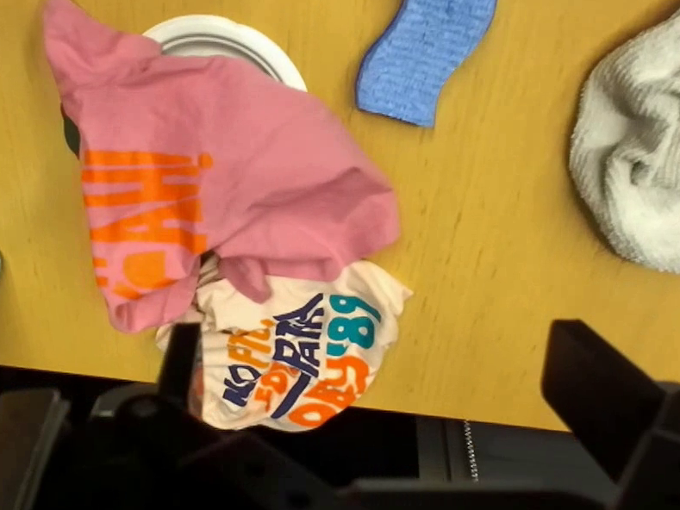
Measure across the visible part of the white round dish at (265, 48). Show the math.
Real size ≈ 11.4 cm
Edges: (155, 24), (292, 62)
Size in the image = √((292 − 155)² + (62 − 24)²) = 142 px
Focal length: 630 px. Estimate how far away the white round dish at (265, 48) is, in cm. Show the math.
Depth = focal length × real size / size in the image = 630 × 11.4 / 142 = 50.6 cm
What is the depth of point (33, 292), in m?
0.69
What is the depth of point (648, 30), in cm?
44.8
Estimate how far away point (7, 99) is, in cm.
56.6
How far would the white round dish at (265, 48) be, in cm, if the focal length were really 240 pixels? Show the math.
Depth = focal length × real size / size in the image = 240 × 11.4 / 142 = 19.3 cm
